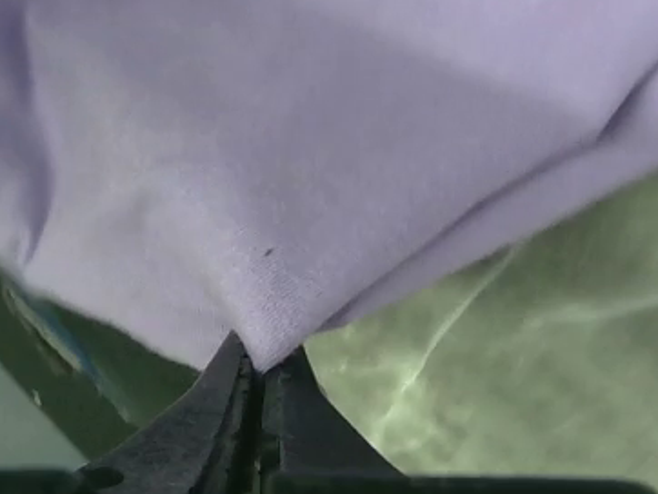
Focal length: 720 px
In camera coordinates, the spot at (446, 387) has a depth of 23.5 cm.
Of the spot at (40, 402) and the spot at (578, 17), nearest the camera position is the spot at (578, 17).
From the viewpoint, the spot at (438, 167) is farther than the spot at (271, 340) by approximately 4.7 cm.
The estimated depth of the spot at (71, 282) from the camera is 19.5 cm.
Along the camera's viewing axis, the spot at (128, 37) is 20.2 cm out.
The spot at (71, 282) and the spot at (40, 402) sit about 18.4 cm from each other.
